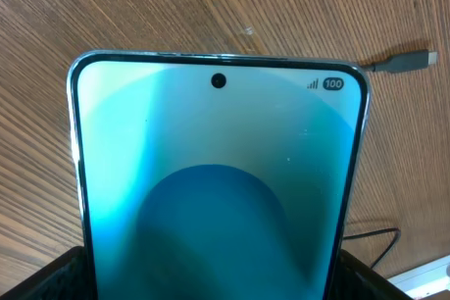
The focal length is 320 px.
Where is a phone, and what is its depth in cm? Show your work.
Location: (216, 136)
Endpoints: (78, 189), (349, 189)
Apparent size = 349 - 78 = 271 px
True size: about 6.6 cm
Depth = focal length * true size / apparent size = 320 * 6.6 / 271 = 7.8 cm
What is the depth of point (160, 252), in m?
0.086
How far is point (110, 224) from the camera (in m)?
0.082
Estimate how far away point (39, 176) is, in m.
0.227
